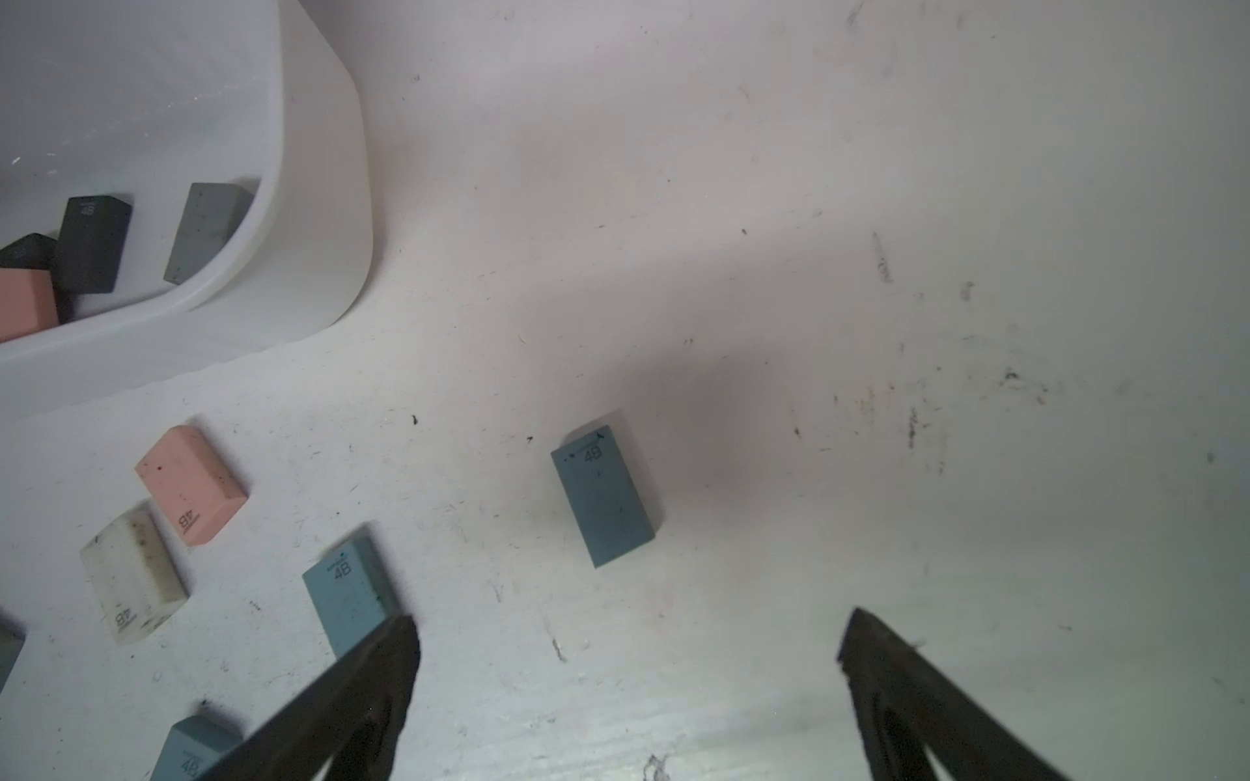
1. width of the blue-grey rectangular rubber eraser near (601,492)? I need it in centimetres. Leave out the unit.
2.5
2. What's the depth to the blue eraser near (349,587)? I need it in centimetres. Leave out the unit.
17.1
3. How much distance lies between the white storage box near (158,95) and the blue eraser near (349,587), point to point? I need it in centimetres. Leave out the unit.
25.4
